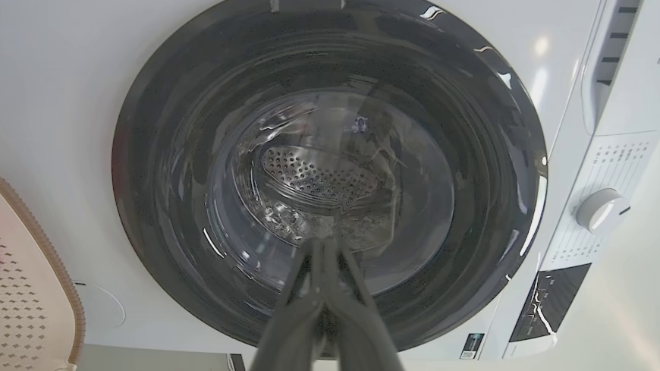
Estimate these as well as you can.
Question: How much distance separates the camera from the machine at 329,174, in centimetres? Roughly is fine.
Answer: 48 cm

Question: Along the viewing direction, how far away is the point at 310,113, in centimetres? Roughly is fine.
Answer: 42 cm

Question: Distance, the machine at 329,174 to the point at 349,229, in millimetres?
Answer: 91 mm

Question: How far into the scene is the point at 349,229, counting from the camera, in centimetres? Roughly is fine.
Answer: 52 cm

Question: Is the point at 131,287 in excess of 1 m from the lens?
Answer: no

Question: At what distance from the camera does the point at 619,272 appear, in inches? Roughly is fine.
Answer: 22 in

